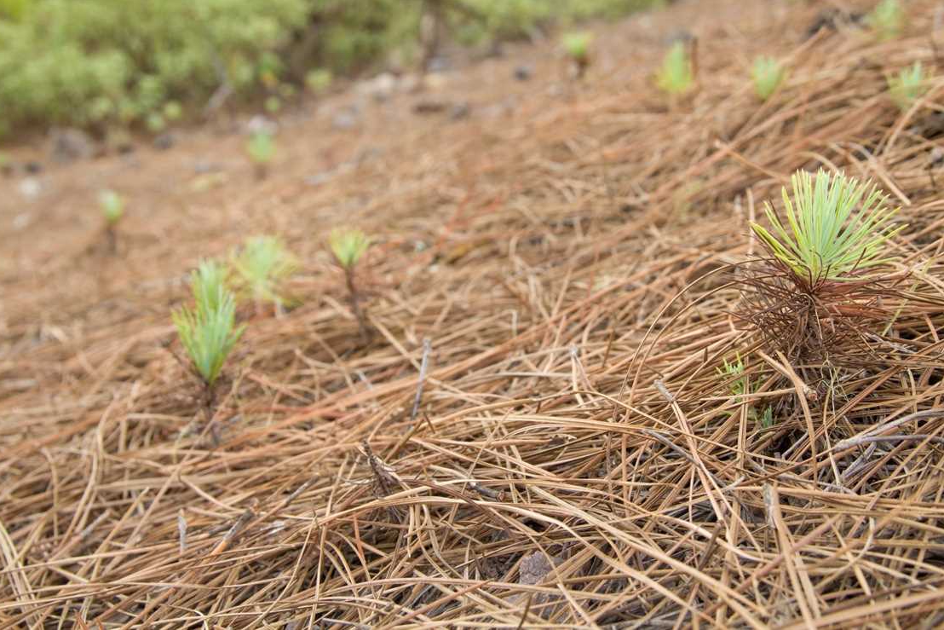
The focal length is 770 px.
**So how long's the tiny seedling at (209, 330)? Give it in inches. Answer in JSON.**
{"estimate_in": 4}

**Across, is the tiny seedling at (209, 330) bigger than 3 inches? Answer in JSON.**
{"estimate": false}

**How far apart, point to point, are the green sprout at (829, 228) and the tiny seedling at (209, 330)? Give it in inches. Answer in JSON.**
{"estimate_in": 14}

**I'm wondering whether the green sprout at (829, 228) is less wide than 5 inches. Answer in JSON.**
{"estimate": true}

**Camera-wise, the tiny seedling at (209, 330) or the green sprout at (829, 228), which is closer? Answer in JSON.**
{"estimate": "green sprout"}

